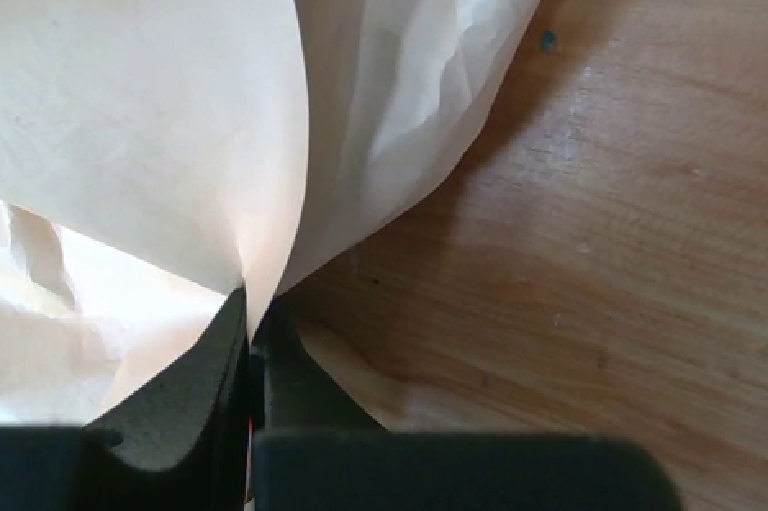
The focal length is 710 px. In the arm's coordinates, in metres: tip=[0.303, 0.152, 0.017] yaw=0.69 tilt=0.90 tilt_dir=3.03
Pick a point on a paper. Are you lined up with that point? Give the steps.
Paper: pixel (164, 31)
Where the gripper would land if lowered vertically: (276, 302)
Error right in the picture ≈ -0.005 m
Error up in the picture ≈ 0.057 m
Picture right, in the arm's axes = (cos(yaw), sin(yaw)) = (cos(0.69), sin(0.69)) = (0.771, 0.637)
Picture up, in the arm's axes = (-sin(yaw), cos(yaw)) = (-0.637, 0.771)
Move = error right × picture right + error up × picture up = -0.005 × (0.771, 0.637) + 0.057 × (-0.637, 0.771) = (-0.040, 0.041) m
Target = tip + move = (0.303, 0.152) + (-0.040, 0.041) = (0.263, 0.193) m
Distance to move = √((-0.040)² + 0.041²) = 0.057 m
Lined up (within 0.02 m)? 0.057 ≥ 0.02, so no
